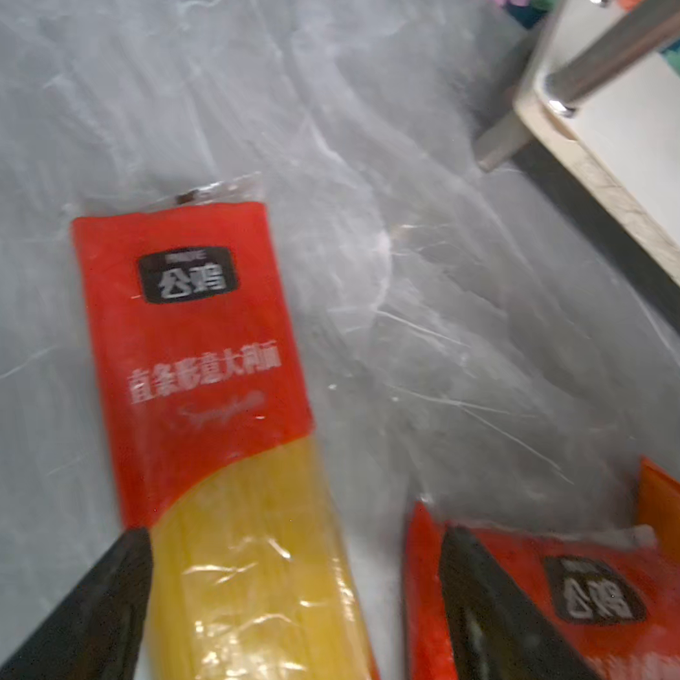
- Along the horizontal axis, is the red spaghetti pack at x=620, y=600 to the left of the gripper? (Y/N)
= N.
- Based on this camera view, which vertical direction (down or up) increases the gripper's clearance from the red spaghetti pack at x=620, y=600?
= up
